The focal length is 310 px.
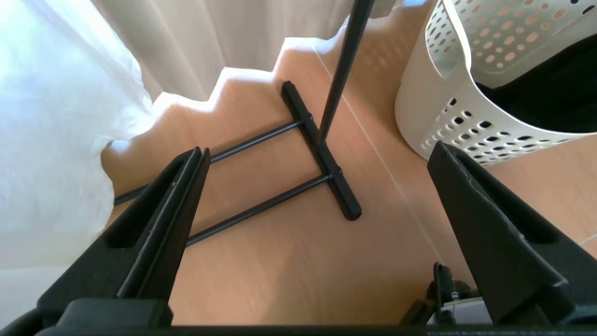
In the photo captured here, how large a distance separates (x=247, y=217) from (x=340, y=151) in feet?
0.977

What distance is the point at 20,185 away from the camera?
32.1 cm

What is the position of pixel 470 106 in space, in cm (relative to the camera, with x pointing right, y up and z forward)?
(30.5, 10.7, 52.9)

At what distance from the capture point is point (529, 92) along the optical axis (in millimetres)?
630

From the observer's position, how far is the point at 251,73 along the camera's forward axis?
0.889 metres

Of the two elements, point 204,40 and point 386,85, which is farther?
point 386,85

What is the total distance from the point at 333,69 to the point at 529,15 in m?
0.480

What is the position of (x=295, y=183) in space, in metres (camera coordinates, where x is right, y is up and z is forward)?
(-0.001, -0.039, 0.790)

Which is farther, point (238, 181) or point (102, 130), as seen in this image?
point (238, 181)

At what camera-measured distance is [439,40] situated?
78.4 centimetres

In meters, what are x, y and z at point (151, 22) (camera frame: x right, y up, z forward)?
(-0.266, 0.269, 0.562)

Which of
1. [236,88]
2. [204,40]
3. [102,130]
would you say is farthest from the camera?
[236,88]

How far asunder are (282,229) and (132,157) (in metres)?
0.439

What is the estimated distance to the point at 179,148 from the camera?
0.810 m

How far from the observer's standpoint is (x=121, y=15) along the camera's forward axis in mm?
549

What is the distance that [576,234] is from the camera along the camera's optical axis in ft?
2.506

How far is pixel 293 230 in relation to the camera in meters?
0.751

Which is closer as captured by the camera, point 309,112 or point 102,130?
point 102,130

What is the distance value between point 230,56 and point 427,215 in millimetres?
663

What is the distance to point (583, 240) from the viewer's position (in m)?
0.757

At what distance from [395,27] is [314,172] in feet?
1.813

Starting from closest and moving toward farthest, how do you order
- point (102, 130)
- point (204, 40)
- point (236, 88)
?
point (102, 130), point (204, 40), point (236, 88)

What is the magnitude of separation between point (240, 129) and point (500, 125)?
59.6 cm
